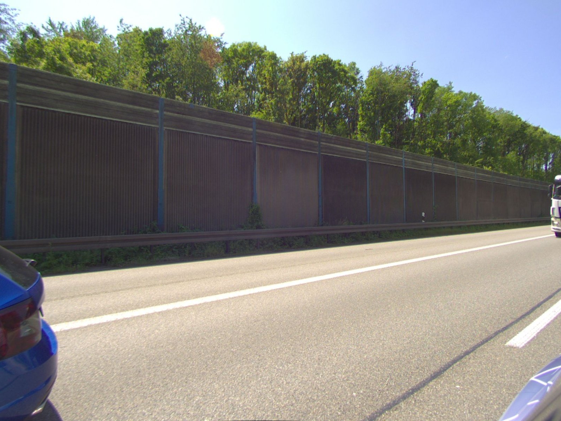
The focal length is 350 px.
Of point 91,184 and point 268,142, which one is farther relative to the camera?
point 268,142

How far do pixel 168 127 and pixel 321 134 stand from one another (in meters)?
7.94

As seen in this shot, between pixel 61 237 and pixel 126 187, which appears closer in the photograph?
pixel 61 237

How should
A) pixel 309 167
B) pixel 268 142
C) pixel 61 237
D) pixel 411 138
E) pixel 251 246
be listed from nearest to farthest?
pixel 61 237
pixel 251 246
pixel 268 142
pixel 309 167
pixel 411 138

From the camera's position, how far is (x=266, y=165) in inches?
568

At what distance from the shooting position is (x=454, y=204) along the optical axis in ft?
87.9

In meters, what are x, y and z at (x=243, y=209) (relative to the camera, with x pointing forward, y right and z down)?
(13.52, -1.47, -0.04)

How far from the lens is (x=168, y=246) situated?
10.5 meters

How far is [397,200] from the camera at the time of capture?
21246mm

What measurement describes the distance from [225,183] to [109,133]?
432 centimetres

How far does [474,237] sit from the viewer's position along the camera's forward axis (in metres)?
18.9

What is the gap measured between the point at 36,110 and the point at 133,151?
267cm

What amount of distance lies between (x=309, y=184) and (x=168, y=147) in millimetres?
6982

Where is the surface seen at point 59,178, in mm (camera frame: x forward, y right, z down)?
(9303, -6097, -864)

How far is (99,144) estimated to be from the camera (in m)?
10.0

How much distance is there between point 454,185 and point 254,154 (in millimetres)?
19037

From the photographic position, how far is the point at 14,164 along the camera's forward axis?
28.4 ft

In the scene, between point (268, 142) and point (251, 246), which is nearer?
point (251, 246)

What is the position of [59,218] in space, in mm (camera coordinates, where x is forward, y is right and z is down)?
(9299, -6096, 222)

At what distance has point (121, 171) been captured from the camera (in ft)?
34.2

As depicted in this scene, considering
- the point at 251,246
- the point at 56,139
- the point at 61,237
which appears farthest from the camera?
the point at 251,246

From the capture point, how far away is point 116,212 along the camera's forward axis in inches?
406

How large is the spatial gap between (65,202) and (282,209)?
823cm
